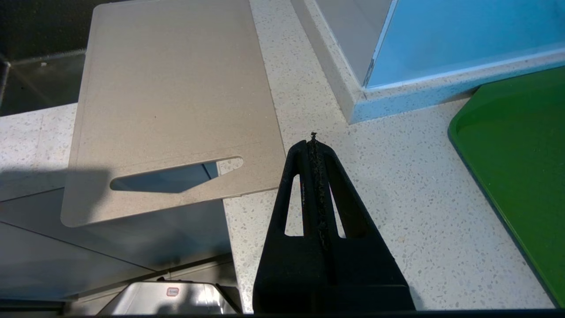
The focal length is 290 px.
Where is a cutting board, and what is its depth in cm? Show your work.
Position in the image: (175, 111)
Edges: (76, 118), (267, 81)
Apparent size = √((267 − 76)² + (118 − 81)²) = 195 px
Real size ≈ 25.0 cm
Distance from the camera = focal length × real size / apparent size = 290 × 25.0 / 195 = 37.2 cm
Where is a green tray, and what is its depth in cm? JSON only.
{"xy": [506, 126], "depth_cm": 35.7}
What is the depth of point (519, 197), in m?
0.314
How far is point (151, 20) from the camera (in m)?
0.450
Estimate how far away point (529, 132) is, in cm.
35.3
